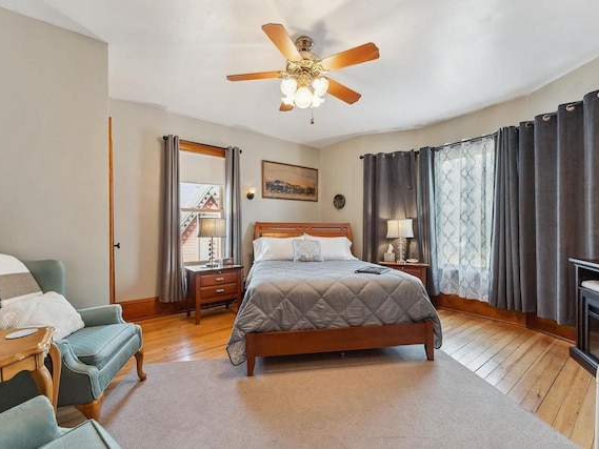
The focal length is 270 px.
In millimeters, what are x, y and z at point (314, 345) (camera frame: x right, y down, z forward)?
(129, 1053, 2328)

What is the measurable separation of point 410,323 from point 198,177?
3382 mm

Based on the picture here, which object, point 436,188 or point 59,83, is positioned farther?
point 436,188

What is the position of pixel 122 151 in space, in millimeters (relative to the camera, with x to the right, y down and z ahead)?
(-2242, -921, 3371)

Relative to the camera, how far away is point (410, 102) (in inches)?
136

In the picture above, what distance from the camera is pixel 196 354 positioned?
103 inches

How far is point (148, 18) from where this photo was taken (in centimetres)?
201

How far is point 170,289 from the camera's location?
11.7 ft

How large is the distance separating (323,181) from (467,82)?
2937 mm

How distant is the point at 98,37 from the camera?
2.23 meters

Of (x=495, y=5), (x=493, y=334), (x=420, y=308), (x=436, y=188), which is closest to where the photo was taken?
(x=495, y=5)

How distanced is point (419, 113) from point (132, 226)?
4.19 meters

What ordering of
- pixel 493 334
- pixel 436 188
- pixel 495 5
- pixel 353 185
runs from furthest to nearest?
pixel 353 185
pixel 436 188
pixel 493 334
pixel 495 5

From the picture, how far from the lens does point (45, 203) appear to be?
2.08 meters

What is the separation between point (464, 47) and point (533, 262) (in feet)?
8.17

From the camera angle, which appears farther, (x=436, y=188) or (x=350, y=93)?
(x=436, y=188)

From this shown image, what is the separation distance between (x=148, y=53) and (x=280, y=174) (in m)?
2.76

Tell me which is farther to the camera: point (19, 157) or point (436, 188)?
point (436, 188)

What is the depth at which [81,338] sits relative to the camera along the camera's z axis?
69.3 inches

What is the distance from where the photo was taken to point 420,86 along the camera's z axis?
3.04 metres

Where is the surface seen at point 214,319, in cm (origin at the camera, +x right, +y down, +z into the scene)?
(-116, 129, 362)

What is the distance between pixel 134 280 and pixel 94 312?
1575mm

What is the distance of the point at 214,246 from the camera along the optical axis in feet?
13.7
